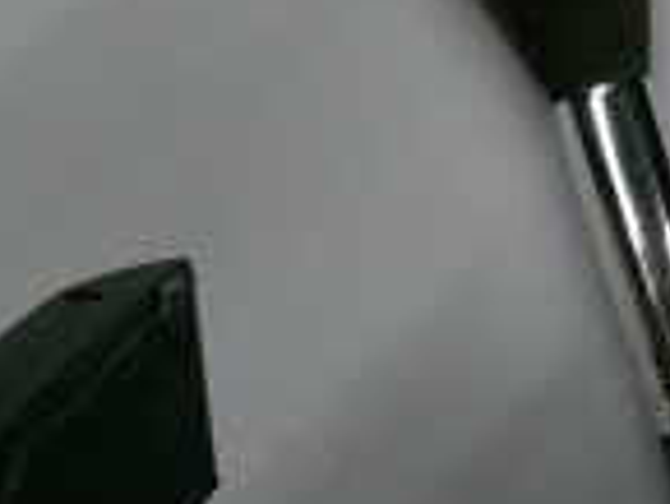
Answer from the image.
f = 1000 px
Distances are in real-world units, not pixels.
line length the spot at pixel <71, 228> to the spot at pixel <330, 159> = 34 millimeters.
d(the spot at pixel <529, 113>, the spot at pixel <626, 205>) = 20 millimeters.
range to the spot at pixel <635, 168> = 127 millimeters.
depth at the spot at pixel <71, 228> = 139 millimeters.
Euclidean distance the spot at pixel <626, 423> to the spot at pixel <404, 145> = 48 millimeters.
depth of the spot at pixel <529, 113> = 138 millimeters.
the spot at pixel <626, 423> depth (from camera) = 131 millimeters.
